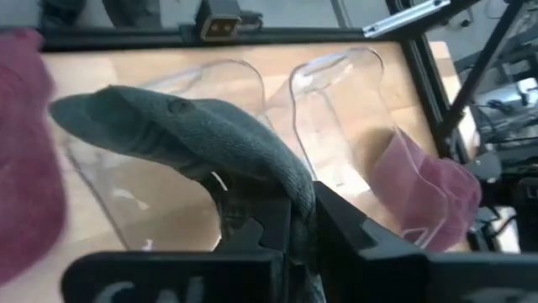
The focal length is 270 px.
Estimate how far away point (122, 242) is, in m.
0.27
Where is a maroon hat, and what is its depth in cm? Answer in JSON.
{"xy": [32, 197], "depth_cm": 23.5}
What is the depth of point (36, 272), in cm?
23.5
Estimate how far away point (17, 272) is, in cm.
20.5
